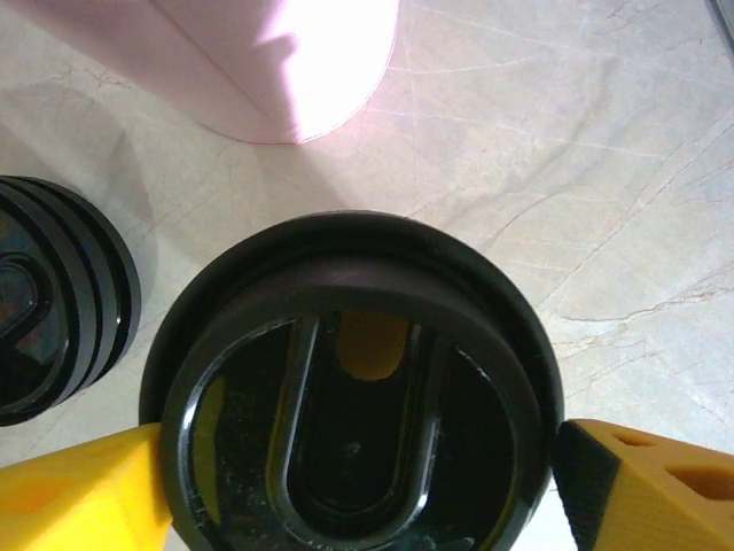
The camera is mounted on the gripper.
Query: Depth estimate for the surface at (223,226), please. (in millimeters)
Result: 197
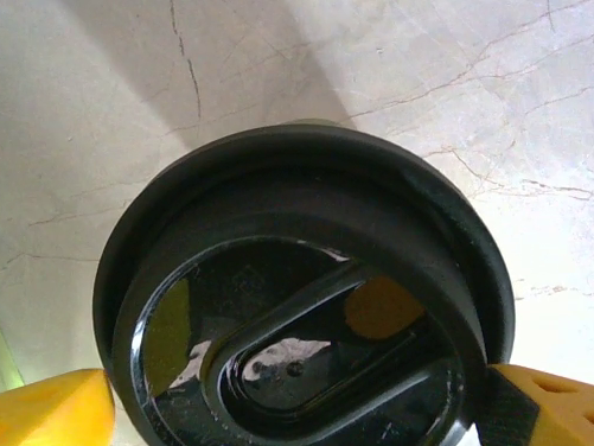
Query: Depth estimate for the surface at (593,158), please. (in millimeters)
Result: 191
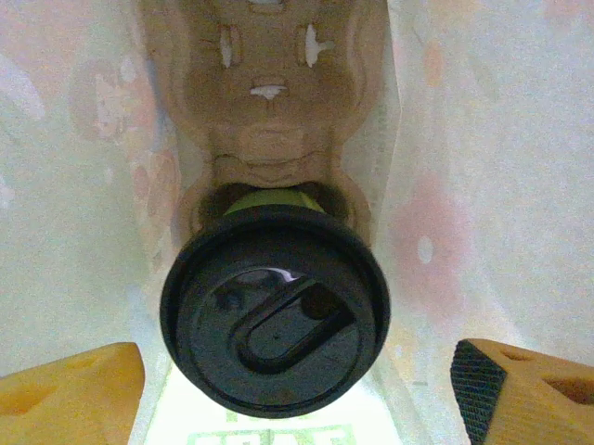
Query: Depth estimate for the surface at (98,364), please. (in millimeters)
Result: 76
